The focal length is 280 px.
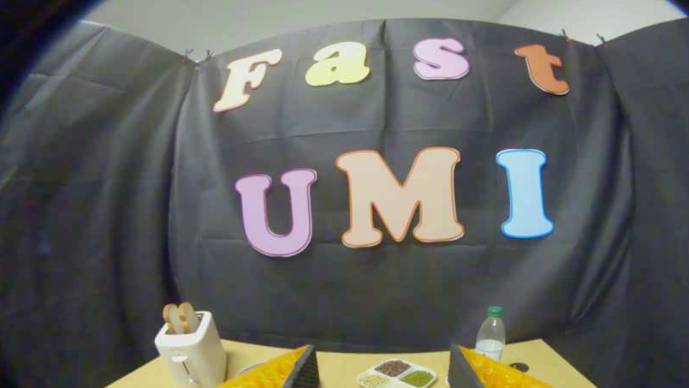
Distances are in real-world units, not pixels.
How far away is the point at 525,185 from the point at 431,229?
34.1cm

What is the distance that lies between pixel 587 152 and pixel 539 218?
0.34 meters

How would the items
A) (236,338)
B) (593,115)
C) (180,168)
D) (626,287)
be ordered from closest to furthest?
(626,287)
(593,115)
(236,338)
(180,168)

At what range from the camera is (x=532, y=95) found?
772 mm

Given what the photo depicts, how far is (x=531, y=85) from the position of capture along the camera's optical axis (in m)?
0.78

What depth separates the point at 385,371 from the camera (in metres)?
0.55

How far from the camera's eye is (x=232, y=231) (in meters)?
0.95

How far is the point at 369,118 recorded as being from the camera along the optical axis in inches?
35.50

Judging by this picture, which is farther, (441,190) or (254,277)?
(254,277)

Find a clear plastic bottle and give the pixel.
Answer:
(491, 335)

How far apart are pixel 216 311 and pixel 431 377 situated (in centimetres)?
82.9

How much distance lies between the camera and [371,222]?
840 millimetres

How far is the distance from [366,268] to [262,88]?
889 mm

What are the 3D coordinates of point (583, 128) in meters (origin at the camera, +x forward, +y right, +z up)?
(0.688, 0.788, 0.317)

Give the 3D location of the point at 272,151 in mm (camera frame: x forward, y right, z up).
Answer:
(967, -256, 179)

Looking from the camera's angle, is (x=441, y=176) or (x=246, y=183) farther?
(x=246, y=183)

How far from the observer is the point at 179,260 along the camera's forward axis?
98.3 centimetres

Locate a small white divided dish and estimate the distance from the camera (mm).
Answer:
(398, 379), 508 mm

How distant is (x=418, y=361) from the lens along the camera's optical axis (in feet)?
1.96

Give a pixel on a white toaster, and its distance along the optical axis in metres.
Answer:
(191, 350), 0.456 metres
